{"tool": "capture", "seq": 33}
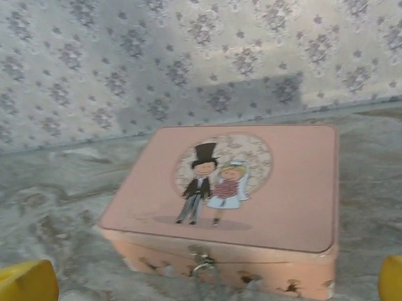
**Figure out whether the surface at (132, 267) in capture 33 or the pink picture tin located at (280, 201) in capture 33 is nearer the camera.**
pink picture tin located at (280, 201) in capture 33

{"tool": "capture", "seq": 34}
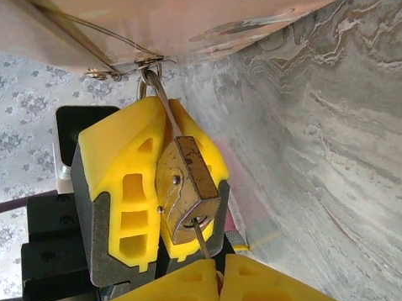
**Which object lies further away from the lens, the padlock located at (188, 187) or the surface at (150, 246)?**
surface at (150, 246)

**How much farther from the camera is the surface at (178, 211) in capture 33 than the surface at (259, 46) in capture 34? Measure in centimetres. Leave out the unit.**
16

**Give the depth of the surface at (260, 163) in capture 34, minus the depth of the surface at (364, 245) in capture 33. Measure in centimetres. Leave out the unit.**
-10

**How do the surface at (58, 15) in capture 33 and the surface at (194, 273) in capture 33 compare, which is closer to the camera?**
surface at (194, 273) in capture 33

